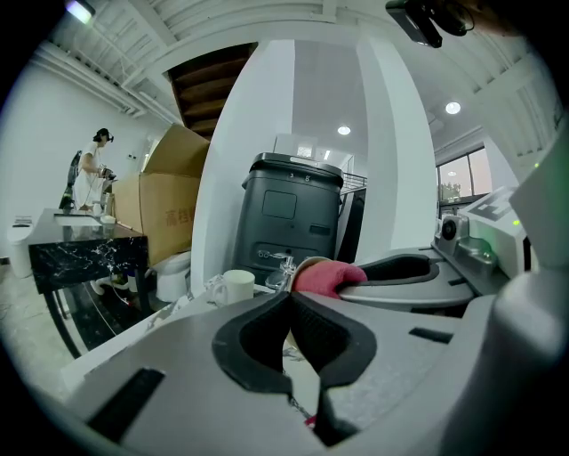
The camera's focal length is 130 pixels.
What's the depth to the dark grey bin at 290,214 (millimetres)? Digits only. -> 645
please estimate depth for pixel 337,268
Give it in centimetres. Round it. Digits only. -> 10
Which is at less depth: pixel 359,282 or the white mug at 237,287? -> pixel 359,282
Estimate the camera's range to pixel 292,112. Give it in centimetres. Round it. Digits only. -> 299
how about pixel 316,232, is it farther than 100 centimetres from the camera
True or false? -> False
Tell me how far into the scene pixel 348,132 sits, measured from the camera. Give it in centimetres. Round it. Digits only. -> 331
